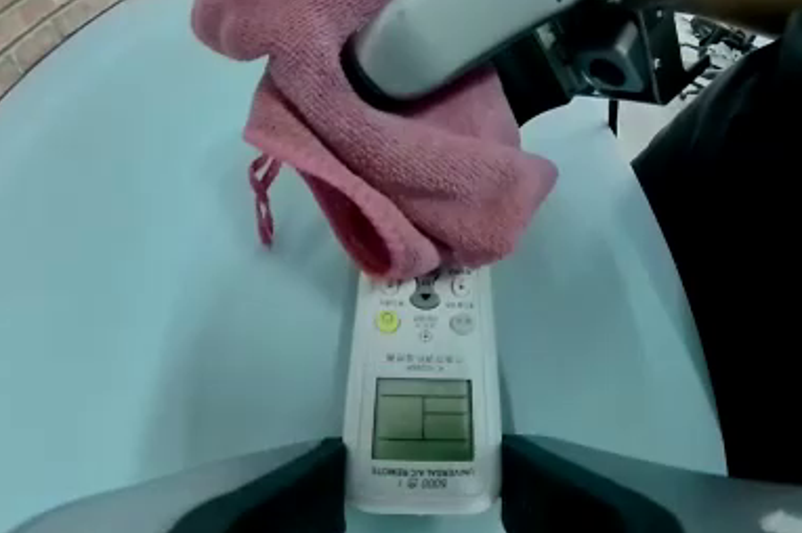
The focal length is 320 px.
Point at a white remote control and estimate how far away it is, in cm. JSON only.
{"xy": [425, 408], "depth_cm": 9.1}
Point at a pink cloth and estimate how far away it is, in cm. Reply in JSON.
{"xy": [429, 187], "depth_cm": 8.4}
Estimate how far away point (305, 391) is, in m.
0.11
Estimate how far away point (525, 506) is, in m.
0.07
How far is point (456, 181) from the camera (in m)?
0.08
